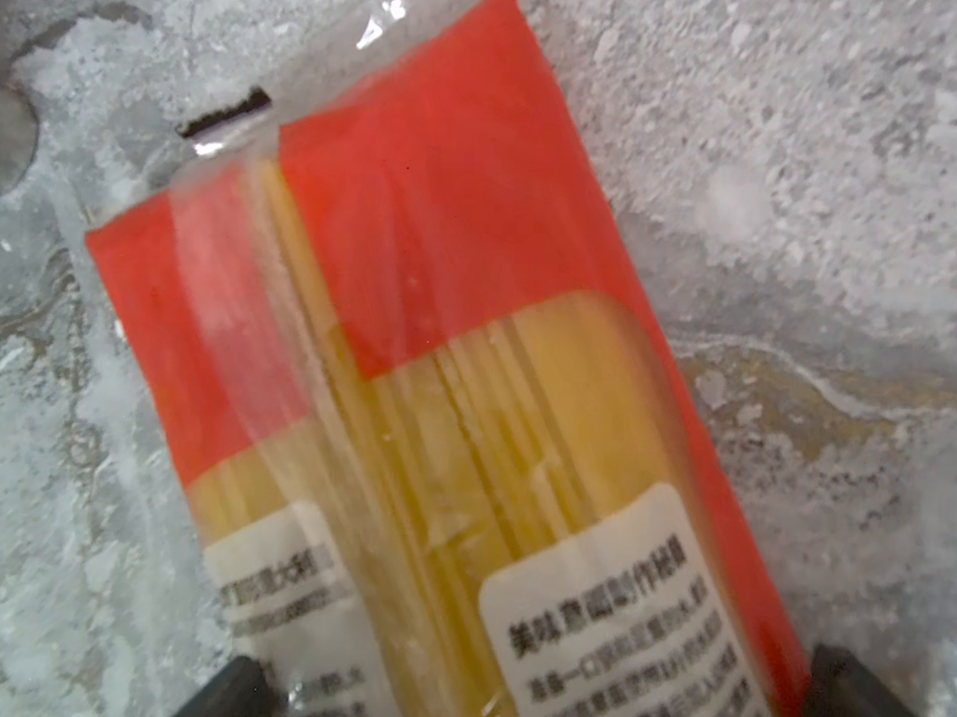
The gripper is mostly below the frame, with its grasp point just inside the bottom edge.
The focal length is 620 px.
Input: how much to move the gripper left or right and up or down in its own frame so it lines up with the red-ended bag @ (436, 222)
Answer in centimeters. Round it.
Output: Shift 1 cm to the left and 6 cm up.
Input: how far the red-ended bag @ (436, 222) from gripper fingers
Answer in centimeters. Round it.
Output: 7 cm, roughly.
